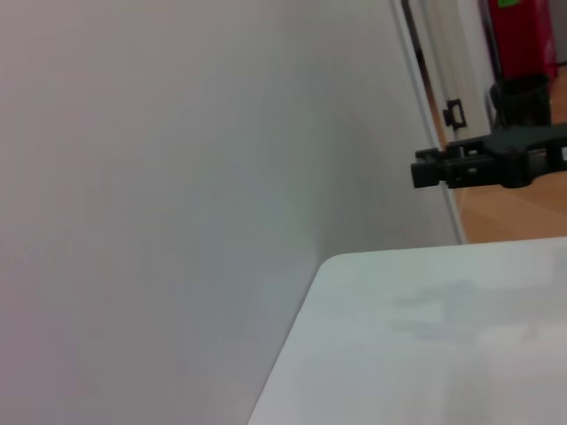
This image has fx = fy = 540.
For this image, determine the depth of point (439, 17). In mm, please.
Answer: That's 2030 mm.
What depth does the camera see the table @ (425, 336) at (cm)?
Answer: It's about 51.6 cm away.
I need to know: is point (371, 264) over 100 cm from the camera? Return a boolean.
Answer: False
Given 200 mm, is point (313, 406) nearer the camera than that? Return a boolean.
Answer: False
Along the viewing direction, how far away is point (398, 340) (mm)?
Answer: Close to 525 mm.
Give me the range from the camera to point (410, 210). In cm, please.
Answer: Roughly 103.4 cm.
